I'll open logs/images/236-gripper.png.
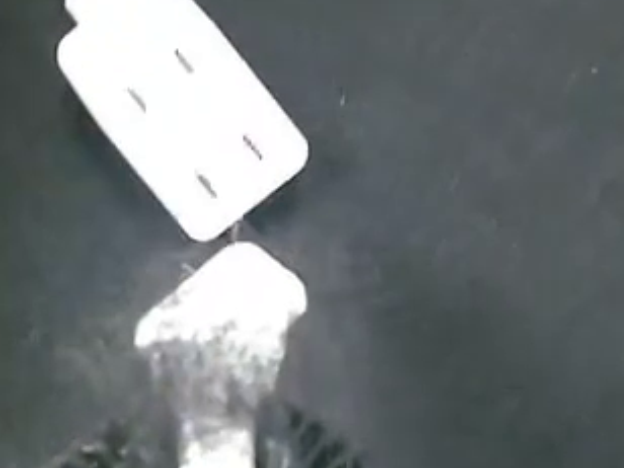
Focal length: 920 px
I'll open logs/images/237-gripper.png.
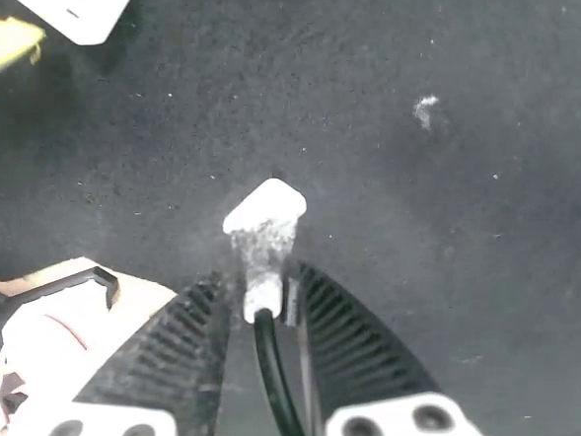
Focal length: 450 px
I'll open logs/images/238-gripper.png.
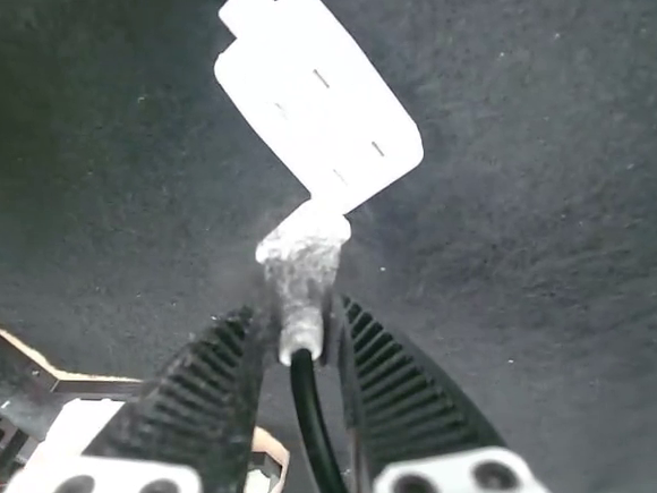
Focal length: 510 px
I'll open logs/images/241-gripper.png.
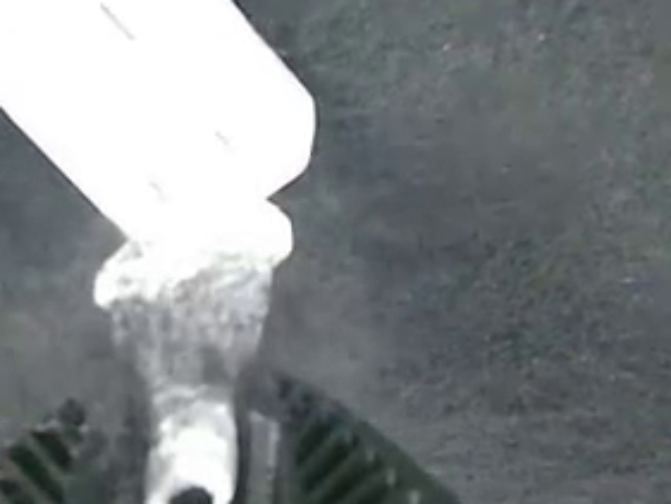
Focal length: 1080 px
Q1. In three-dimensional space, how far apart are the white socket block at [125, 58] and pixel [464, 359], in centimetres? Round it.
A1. 8cm

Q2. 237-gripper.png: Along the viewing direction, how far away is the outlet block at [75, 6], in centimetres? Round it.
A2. 18cm

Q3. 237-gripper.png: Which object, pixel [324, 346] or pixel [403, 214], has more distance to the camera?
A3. pixel [403, 214]

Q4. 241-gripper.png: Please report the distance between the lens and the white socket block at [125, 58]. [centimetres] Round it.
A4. 14cm

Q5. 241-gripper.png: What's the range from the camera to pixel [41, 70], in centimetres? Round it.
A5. 14cm

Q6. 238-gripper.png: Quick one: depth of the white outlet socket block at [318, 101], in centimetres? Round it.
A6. 14cm

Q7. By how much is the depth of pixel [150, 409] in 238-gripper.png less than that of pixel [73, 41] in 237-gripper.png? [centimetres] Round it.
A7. 10cm

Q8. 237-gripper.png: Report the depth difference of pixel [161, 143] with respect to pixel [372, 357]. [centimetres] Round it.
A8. 11cm

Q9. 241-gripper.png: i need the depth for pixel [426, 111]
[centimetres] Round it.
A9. 16cm

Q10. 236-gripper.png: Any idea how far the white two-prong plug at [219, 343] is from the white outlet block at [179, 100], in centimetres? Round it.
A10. 9cm

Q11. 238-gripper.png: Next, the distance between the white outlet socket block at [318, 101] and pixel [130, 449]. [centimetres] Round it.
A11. 9cm

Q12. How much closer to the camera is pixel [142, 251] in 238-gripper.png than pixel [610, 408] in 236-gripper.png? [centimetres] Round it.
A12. 4cm

